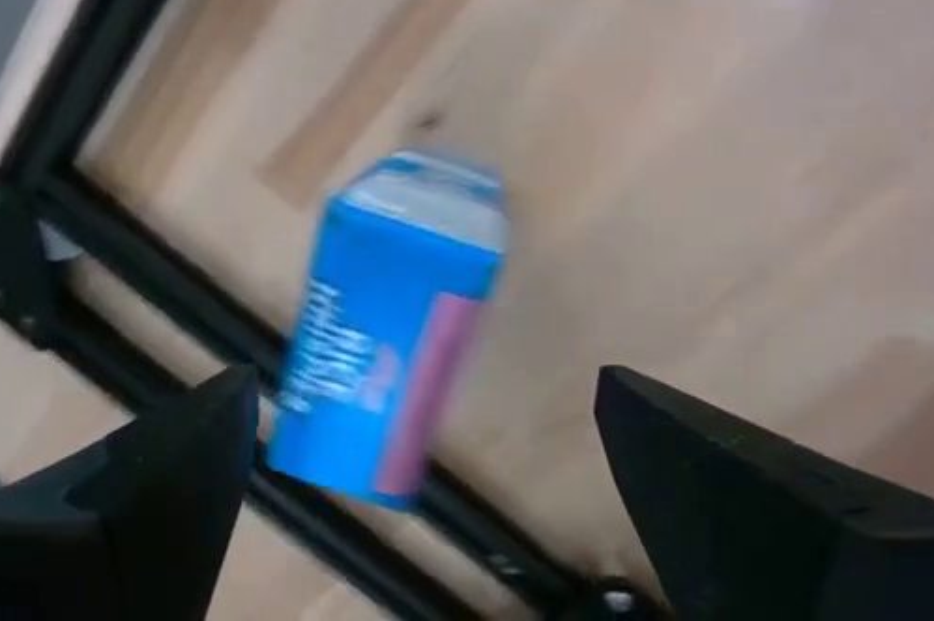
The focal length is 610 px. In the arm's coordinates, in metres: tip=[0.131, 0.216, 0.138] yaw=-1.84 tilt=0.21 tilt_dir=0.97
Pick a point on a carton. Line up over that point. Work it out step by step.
Carton: pixel (386, 330)
Spot straight below the gripper: (450, 342)
Gap right in the picture ≈ -0.014 m
Gap up in the picture ≈ 0.002 m
Picture right, in the arm's axes = (cos(yaw), sin(yaw)) = (cos(-1.84), sin(-1.84)) = (-0.266, -0.964)
Picture up, in the arm's axes = (-sin(yaw), cos(yaw)) = (0.964, -0.266)
Move = gap right × picture right + gap up × picture up = -0.014 × (-0.266, -0.964) + 0.002 × (0.964, -0.266) = (0.006, 0.013) m
New position = tip + move = (0.131, 0.216) + (0.006, 0.013) = (0.137, 0.229) m
Length of the move = √(0.006² + 0.013²) = 0.014 m
Lined up before the move (within 0.02 m)? 0.014 < 0.02, so yes
